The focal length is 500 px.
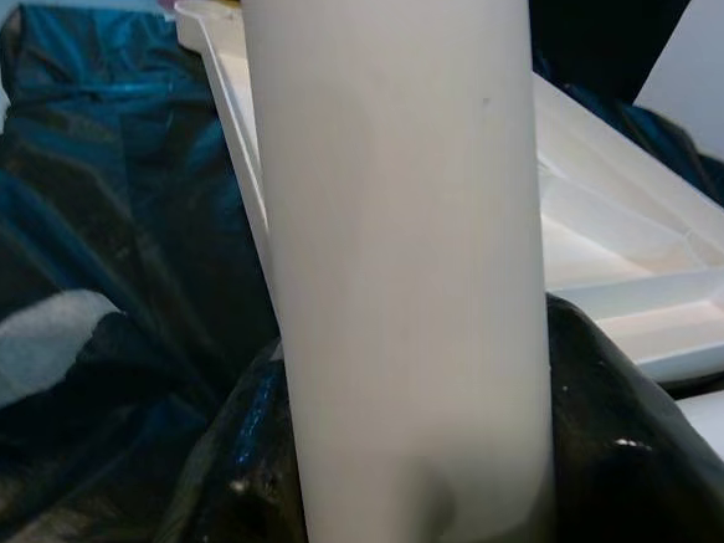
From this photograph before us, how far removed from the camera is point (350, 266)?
0.186 ft

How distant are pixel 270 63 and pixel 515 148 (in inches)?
1.25

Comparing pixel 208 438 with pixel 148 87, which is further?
pixel 148 87

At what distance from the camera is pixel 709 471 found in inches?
2.13

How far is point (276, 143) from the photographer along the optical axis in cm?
6.2

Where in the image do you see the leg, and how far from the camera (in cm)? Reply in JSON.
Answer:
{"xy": [401, 264], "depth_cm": 5.6}

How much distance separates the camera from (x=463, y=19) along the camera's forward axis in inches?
2.23

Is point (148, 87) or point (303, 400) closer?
point (303, 400)

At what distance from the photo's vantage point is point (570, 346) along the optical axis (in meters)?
0.07

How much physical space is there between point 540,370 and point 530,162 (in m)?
0.03

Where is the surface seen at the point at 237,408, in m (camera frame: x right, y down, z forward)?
(-0.017, 0.018, 0.067)

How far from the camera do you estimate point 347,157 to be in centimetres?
5.7

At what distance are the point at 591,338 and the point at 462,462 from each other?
0.03 m

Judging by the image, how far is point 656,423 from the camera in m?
0.06

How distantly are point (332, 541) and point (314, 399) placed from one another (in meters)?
0.02

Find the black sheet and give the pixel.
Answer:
[104, 203]

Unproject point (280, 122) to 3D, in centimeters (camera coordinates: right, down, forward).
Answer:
(-1.0, -1.8, 6.1)

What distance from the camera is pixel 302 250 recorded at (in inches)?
2.36
